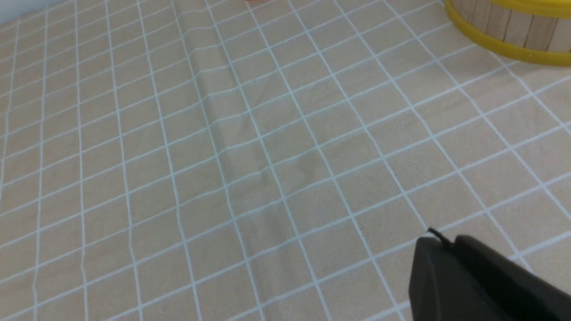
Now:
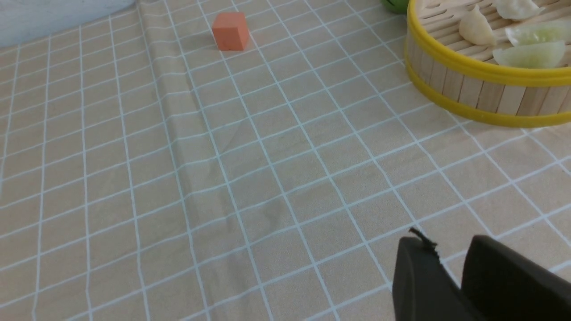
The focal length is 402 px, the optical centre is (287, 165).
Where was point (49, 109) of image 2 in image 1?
[81, 71]
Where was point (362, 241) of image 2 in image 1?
[400, 192]
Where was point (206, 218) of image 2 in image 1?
[241, 173]
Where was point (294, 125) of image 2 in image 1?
[326, 75]
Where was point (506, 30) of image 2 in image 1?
out of view
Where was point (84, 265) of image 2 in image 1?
[126, 220]
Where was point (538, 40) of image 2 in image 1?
out of view
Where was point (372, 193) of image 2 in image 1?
[410, 143]
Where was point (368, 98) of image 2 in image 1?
[405, 42]
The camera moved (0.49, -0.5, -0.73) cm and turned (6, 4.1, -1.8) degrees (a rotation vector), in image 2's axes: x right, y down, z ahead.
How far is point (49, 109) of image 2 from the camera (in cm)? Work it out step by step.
Match in image 1: (81, 71)
Lens distortion: small
Without the rotation = (81, 71) rotated by (-6, -4.1, 1.8) degrees = (50, 105)
Parallax in y = 105 - 109 = -4 px, too small to triangulate
Estimated depth ≈ 53.1 cm
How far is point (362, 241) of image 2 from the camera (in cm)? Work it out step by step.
Match in image 1: (400, 192)
Lens distortion: small
Without the rotation = (400, 192) rotated by (-6, -4.1, 1.8) degrees = (369, 237)
Parallax in x = 369 - 362 = 7 px, too small to triangulate
Estimated depth ≈ 34.6 cm
